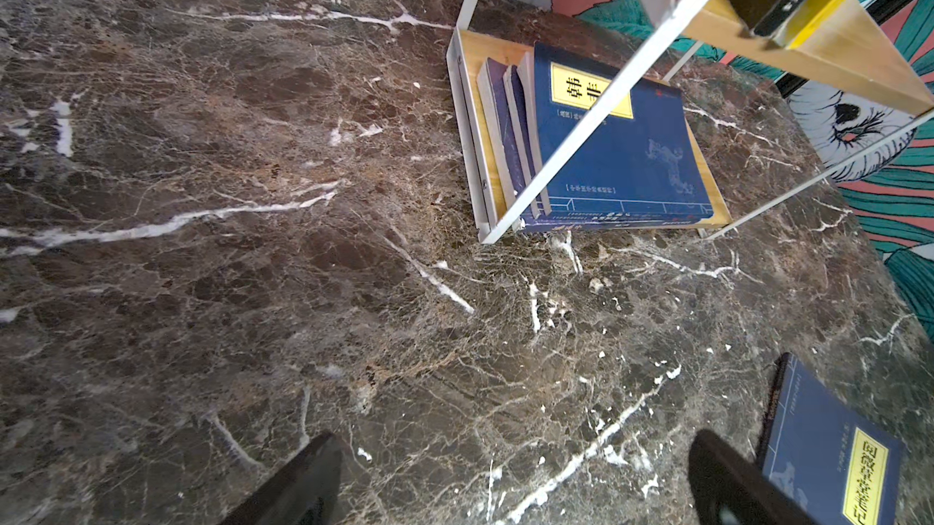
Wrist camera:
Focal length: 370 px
If a vertical line swept across the image from right to left, which would it hit last: the navy book at (x=828, y=467) or the stacked navy books at (x=616, y=146)?
(a) the navy book (b) the stacked navy books
b

For the navy book at (x=828, y=467) to stay on its side of the gripper but get farther away, must it move right or left in the camera's view?
(a) right (b) left
a

If a horizontal line swept down the image from its top edge, which would it touch first, the navy book at (x=828, y=467) or the stacked navy books at (x=616, y=146)?
(a) the stacked navy books (b) the navy book
a

Someone directly in front of the camera, looking back at it, wants to face the stacked navy books at (x=616, y=146). Should they turn right or left?
(a) left (b) right
a

